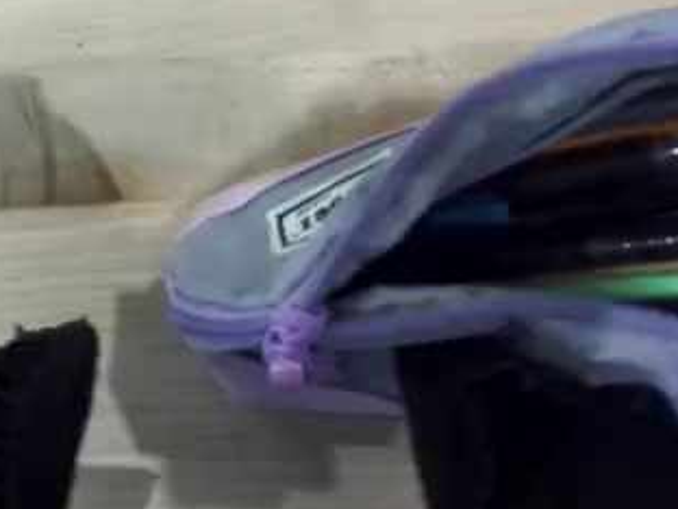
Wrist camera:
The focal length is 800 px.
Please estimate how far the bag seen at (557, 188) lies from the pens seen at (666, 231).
They're about 1.2in apart.

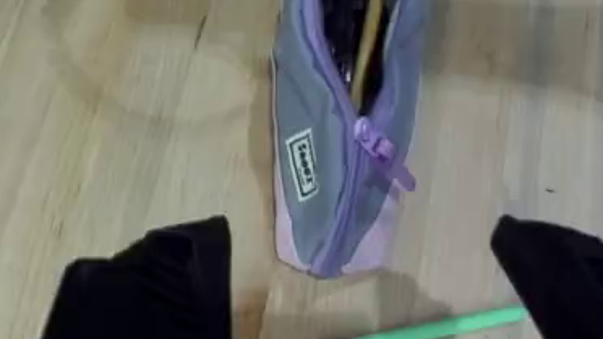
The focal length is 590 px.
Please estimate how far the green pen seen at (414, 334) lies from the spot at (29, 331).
They're about 9.6in apart.

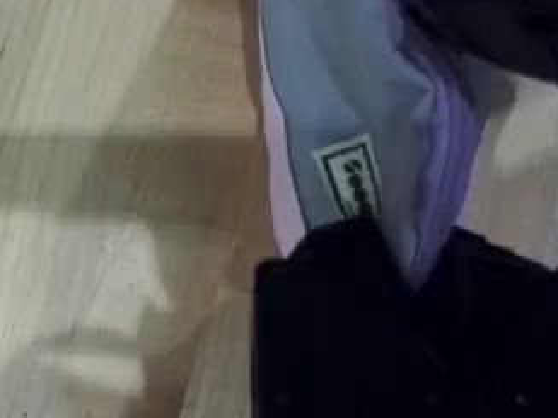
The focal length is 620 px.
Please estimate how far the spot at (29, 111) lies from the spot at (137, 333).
They're about 3.7in apart.

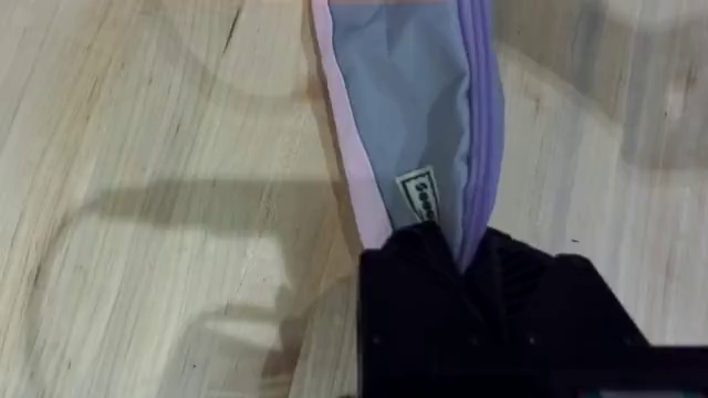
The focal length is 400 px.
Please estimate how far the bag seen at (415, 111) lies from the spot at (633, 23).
They're about 9.7in apart.

